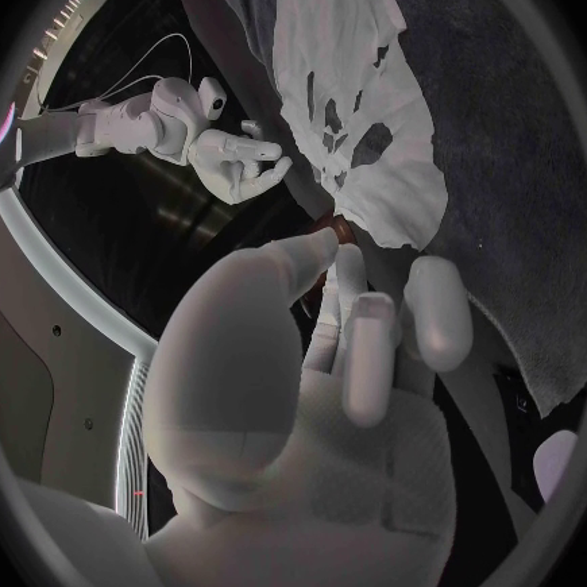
Give me the range from the camera to the mask at x=355, y=111.
=> 9.8 cm
Tell me how far it is between the spot at pixel x=226, y=219 and the mask at x=355, y=111.
=> 109.4 cm
240 cm — is the spot at pixel x=226, y=219 closer than that to the camera?
=> Yes
Straight-line distance, the spot at pixel x=267, y=234 to the spot at pixel x=400, y=248?
=> 98.1 cm
Please tell me the depth of the spot at pixel x=354, y=153 as seen from the camera.
=> 13.0 cm
Pick the farther one: the spot at pixel x=176, y=220 or the spot at pixel x=231, y=227.
=> The spot at pixel x=231, y=227
Tell me: the spot at pixel x=267, y=234 or the spot at pixel x=400, y=248, which is nearer the camera?
=> The spot at pixel x=400, y=248
Range to the spot at pixel x=382, y=239?
=> 16.9 cm
